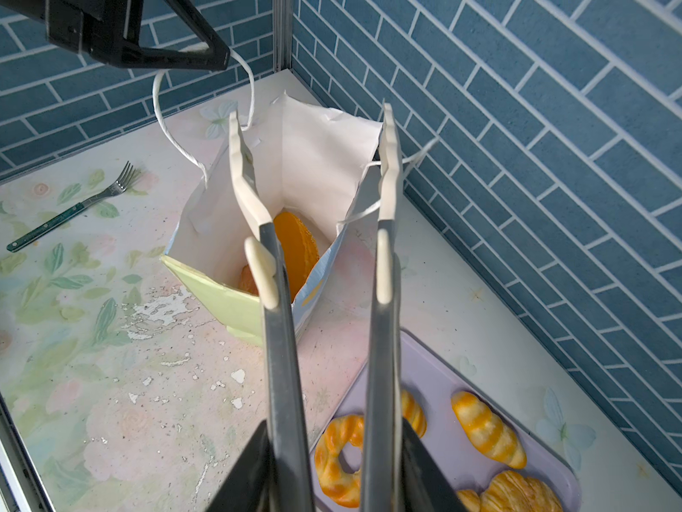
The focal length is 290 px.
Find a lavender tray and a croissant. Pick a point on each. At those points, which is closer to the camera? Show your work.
Lavender tray: at (431, 379), depth ≈ 49.0 cm
Croissant: at (494, 438), depth ≈ 43.3 cm
Comparison: 43.3 < 49.0
Closer to the camera: croissant
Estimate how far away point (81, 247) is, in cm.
47.2
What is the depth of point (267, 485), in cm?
7.2
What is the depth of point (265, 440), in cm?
7.6
